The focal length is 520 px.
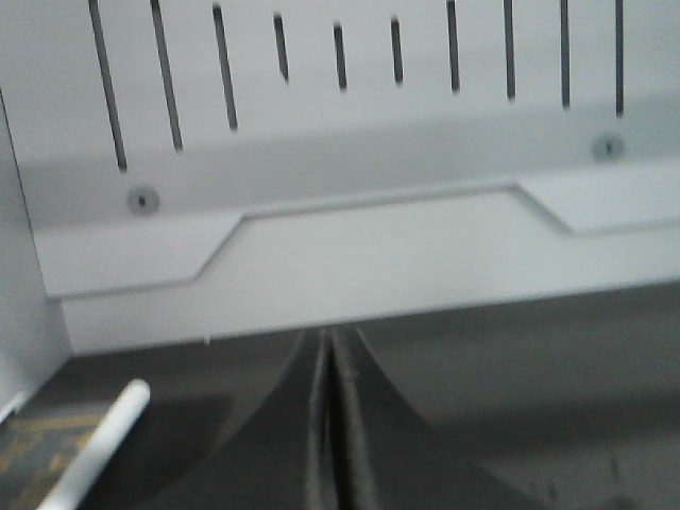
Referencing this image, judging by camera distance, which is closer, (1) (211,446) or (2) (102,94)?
(1) (211,446)

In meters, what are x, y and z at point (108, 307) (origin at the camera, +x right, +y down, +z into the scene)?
(-0.411, 0.145, 0.995)

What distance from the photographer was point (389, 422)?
83mm

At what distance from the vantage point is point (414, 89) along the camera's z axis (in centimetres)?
93.1

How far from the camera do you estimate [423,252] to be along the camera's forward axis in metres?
1.013

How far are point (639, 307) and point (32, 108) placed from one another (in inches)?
43.46

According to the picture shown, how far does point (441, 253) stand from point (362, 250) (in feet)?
0.505

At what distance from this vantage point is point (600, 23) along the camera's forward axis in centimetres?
93.1

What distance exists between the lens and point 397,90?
92.9cm

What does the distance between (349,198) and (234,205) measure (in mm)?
209

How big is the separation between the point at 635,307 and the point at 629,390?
31.2cm

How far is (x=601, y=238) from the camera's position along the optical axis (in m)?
1.033

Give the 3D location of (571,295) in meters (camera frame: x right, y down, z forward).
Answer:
(0.477, 0.128, 1.034)

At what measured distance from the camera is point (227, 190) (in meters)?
0.944

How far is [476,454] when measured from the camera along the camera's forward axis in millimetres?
587

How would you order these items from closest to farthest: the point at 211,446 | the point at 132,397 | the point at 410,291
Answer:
1. the point at 211,446
2. the point at 132,397
3. the point at 410,291

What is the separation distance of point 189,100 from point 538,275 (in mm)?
738

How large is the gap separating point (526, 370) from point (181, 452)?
19.12 inches

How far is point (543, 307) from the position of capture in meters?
0.984

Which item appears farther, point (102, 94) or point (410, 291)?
point (410, 291)

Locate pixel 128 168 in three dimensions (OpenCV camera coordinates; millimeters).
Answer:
(-349, -109, 924)

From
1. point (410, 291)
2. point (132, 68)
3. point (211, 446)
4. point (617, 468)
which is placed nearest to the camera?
point (617, 468)
